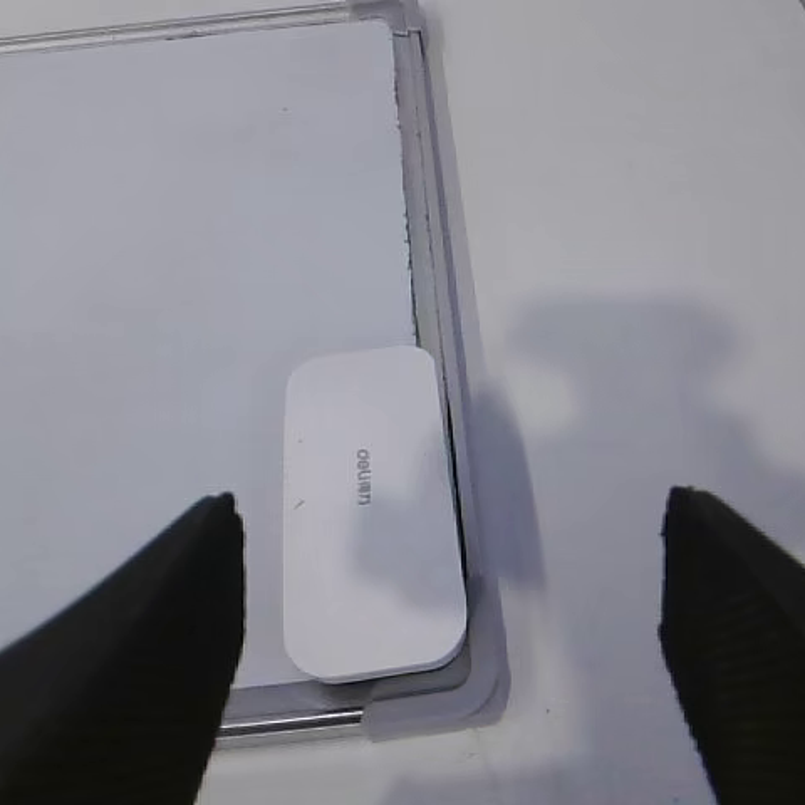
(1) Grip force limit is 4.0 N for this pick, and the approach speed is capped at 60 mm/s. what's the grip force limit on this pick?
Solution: 4.0 N
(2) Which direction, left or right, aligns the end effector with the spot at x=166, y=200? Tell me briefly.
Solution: My answer: left.
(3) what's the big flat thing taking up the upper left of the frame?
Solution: It's a whiteboard with a grey and silver frame.
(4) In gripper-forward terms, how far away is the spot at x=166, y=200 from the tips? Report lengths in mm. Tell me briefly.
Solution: 348 mm in the pointing direction.
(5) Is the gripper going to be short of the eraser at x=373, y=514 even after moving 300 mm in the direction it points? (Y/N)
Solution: N
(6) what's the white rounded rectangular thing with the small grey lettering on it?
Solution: It looks like a whiteboard eraser with a plain white top.
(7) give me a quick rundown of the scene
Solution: A framed whiteboard is lying on a pale surface, with a white block that looks like an eraser resting on its corner. Two dark gripper fingers come in from the lower left and lower right, and soft shadows fall across the right side.
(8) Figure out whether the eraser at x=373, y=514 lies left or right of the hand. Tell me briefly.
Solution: I'm going with left.
